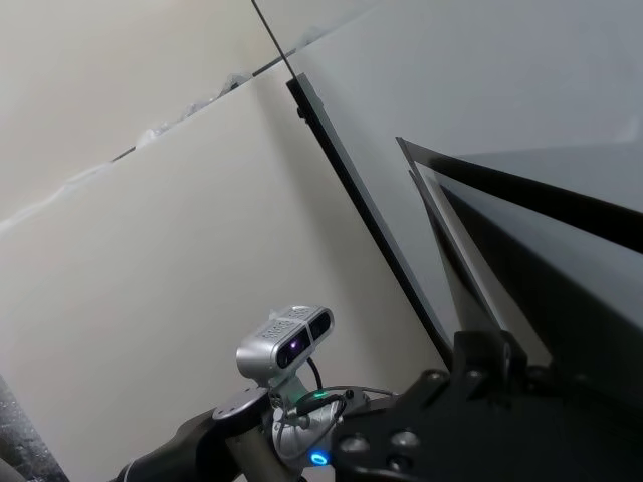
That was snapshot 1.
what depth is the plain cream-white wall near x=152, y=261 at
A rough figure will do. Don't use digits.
one hundred eleven centimetres

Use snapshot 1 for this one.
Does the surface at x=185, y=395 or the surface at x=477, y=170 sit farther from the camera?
the surface at x=185, y=395

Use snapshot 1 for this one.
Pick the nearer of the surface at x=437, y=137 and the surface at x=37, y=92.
the surface at x=437, y=137

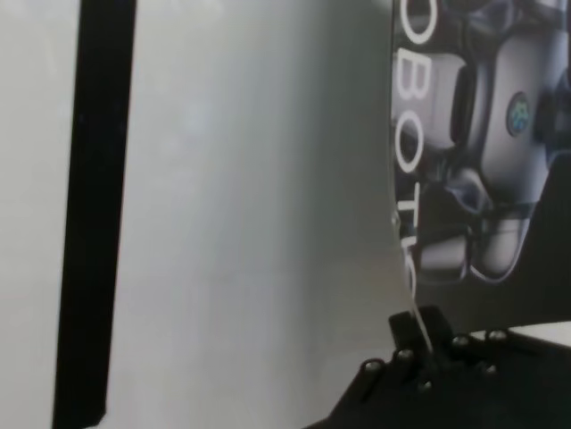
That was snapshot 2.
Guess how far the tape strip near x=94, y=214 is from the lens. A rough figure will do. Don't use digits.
sixteen centimetres

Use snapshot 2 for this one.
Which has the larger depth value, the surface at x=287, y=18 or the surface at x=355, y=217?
the surface at x=355, y=217

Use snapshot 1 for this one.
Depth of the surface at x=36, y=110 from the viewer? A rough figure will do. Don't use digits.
one hundred eighteen centimetres

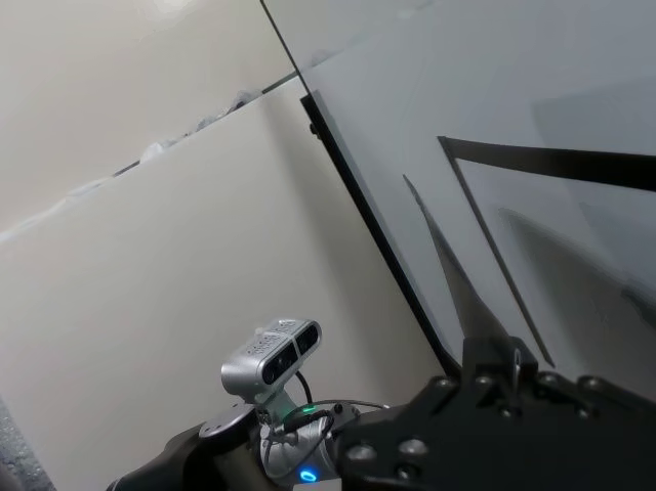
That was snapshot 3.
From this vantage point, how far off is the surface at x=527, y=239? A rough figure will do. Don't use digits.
thirty-nine centimetres

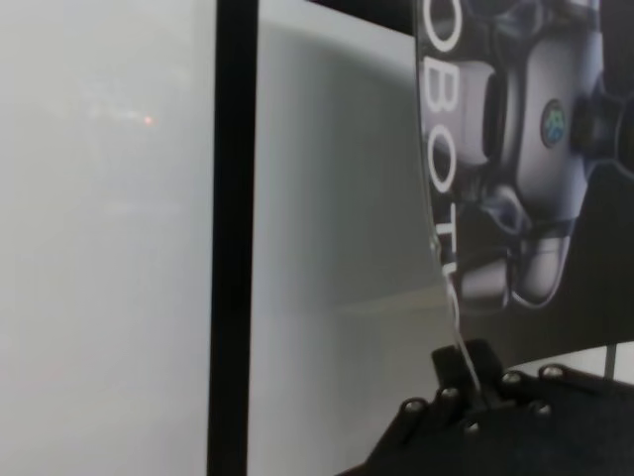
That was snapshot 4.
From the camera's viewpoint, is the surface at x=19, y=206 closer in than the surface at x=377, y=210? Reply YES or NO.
YES

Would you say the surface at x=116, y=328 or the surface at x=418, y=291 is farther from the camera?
the surface at x=418, y=291

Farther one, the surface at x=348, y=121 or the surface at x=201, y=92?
the surface at x=348, y=121

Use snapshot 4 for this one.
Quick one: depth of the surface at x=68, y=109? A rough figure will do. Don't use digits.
sixteen centimetres

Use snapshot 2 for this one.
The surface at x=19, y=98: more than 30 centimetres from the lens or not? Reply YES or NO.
NO

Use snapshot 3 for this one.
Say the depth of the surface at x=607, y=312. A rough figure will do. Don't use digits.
thirty-four centimetres

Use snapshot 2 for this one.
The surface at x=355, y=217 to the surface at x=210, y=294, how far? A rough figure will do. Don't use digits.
eight centimetres

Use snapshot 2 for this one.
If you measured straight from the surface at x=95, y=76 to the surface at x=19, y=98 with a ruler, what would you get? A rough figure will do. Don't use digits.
two centimetres

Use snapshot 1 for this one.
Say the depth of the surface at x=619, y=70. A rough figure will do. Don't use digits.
fourteen centimetres

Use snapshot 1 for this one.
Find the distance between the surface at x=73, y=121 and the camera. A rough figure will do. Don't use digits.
one hundred nineteen centimetres

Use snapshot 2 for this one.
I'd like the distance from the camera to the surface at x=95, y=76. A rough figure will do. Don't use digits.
fifteen centimetres

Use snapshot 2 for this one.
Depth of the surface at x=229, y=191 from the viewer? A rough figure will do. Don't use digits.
nineteen centimetres

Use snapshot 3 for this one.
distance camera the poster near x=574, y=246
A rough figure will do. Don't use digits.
thirty-three centimetres

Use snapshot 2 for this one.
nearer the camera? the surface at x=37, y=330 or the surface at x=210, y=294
the surface at x=37, y=330

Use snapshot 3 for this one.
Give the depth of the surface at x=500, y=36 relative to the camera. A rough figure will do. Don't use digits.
twenty-nine centimetres

